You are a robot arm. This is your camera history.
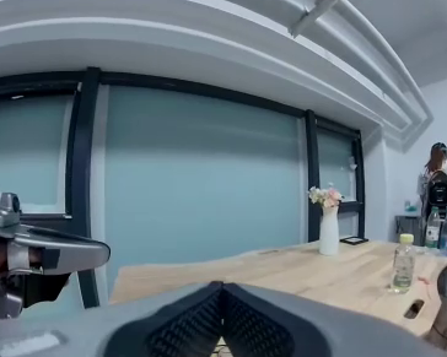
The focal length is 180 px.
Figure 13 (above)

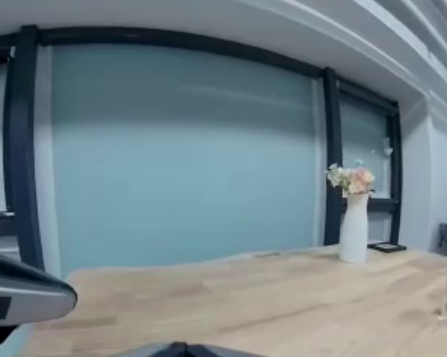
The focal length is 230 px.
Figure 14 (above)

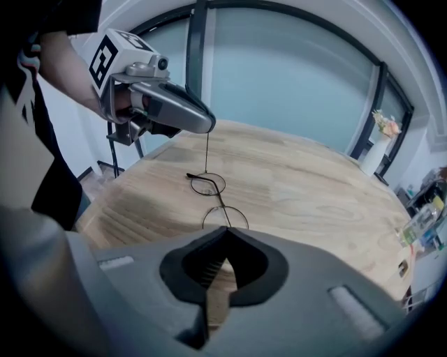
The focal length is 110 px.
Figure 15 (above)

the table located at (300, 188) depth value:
0.187 meters
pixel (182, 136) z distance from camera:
0.335 meters
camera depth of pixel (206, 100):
0.832 meters
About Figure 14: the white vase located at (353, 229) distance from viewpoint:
0.747 meters
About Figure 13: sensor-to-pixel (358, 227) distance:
1.932 meters
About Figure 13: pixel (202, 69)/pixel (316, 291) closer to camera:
pixel (316, 291)
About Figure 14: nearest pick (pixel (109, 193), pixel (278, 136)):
pixel (109, 193)
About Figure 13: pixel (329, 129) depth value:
1.741 meters
